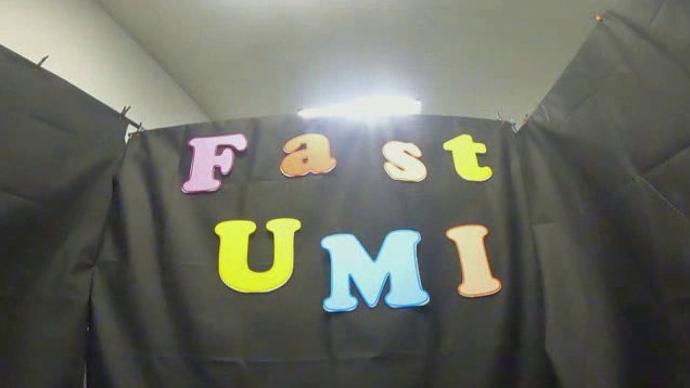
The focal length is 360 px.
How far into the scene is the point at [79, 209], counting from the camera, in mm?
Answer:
About 1168 millimetres.
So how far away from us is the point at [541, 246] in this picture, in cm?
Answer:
About 113.0 centimetres.
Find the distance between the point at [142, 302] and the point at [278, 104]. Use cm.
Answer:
About 295.8 centimetres.
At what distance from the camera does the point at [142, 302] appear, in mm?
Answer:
About 1059 millimetres.
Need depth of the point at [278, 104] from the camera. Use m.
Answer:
About 3.599 metres.
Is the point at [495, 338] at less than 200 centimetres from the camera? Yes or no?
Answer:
Yes.
